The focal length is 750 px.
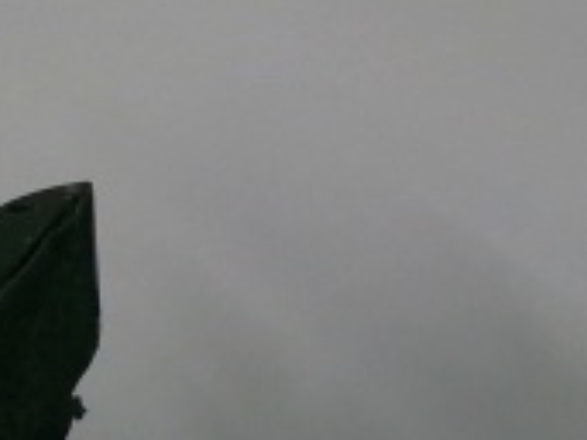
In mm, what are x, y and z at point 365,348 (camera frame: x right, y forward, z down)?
(17, 176, 30)

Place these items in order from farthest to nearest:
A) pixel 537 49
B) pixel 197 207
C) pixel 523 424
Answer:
1. pixel 537 49
2. pixel 197 207
3. pixel 523 424

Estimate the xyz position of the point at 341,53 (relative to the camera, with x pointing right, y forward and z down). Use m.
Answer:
(0.015, 0.234, -0.053)

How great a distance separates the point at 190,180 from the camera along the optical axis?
0.204m

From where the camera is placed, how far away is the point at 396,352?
17.5 centimetres

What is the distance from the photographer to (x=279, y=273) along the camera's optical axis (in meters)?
0.187

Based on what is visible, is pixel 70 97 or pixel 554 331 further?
pixel 70 97

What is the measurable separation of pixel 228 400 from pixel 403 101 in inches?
4.09

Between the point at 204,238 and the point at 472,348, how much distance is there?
0.071 metres

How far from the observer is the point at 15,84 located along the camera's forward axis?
0.744 ft

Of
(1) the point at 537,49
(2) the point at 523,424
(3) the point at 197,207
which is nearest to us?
(2) the point at 523,424

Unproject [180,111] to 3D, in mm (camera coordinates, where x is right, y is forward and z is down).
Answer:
(-33, 219, -32)

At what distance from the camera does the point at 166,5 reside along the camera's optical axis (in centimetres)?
24.7

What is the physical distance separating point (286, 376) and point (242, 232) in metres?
0.041

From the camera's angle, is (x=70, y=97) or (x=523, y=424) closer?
(x=523, y=424)

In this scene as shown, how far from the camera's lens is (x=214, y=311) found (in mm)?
181

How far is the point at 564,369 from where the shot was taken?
17.3 centimetres

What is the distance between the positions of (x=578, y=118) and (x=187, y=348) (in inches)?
5.21

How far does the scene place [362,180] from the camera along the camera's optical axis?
0.671 feet

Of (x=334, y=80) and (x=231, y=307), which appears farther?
(x=334, y=80)

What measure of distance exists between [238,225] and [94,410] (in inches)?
2.27

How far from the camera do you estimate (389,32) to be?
0.240 metres

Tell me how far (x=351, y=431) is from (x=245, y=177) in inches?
2.94
